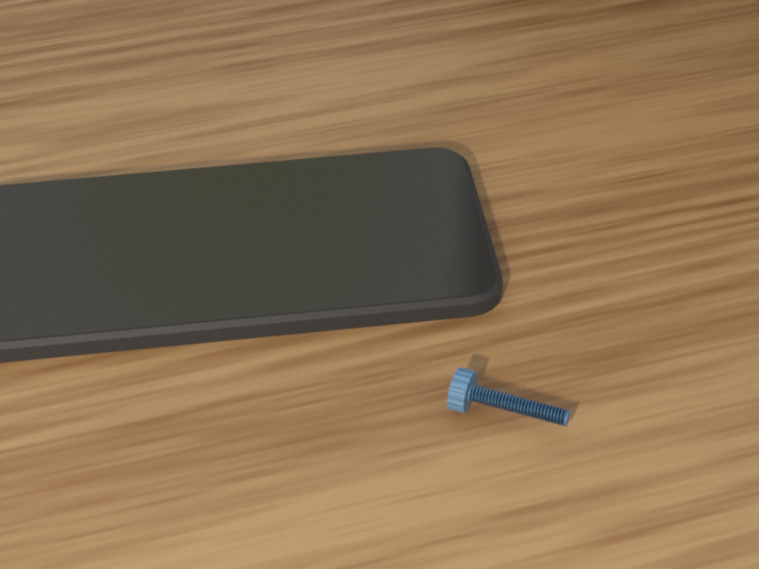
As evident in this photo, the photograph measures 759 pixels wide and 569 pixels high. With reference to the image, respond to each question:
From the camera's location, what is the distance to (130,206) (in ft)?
1.609

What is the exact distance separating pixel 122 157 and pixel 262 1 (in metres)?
0.108

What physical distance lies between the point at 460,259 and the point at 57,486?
0.137m

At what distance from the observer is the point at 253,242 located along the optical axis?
0.477m

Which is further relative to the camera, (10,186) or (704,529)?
(10,186)

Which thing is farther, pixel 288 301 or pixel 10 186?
pixel 10 186

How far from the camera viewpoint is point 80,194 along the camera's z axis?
1.625 feet

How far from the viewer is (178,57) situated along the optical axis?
22.44 inches

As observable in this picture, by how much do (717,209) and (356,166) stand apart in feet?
0.382

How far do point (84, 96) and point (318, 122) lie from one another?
85 millimetres

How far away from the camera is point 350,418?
16.98 inches

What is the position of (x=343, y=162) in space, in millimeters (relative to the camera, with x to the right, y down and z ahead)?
(-12, -40, 507)

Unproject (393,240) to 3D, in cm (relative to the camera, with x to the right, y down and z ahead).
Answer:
(0.4, -1.3, 47.6)

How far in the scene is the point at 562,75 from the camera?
1.833 ft

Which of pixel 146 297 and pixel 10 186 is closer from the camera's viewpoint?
pixel 146 297

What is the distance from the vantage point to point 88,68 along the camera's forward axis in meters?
0.565

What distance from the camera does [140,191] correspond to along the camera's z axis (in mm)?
496
